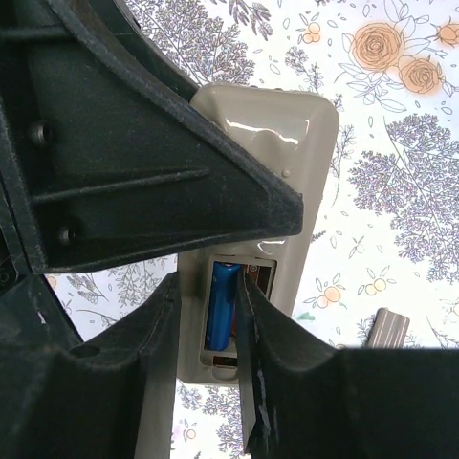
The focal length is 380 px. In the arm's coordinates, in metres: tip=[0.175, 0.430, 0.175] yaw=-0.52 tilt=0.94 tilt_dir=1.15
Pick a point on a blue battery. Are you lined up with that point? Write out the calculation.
Blue battery: pixel (222, 311)
Where the gripper would land if lowered vertically: (209, 281)
Error right in the picture ≈ 0.005 m
Error up in the picture ≈ -0.011 m
Picture right, in the arm's axes = (cos(yaw), sin(yaw)) = (cos(-0.52), sin(-0.52)) = (0.868, -0.497)
Picture up, in the arm's axes = (-sin(yaw), cos(yaw)) = (0.497, 0.868)
Move = error right × picture right + error up × picture up = 0.005 × (0.868, -0.497) + (-0.011) × (0.497, 0.868) = (-0.001, -0.012) m
Target = tip + move = (0.175, 0.430) + (-0.001, -0.012) = (0.174, 0.418) m
Distance to move = √((-0.001)² + (-0.012)²) = 0.012 m
Lined up (within 0.02 m)? 0.012 < 0.02, so yes
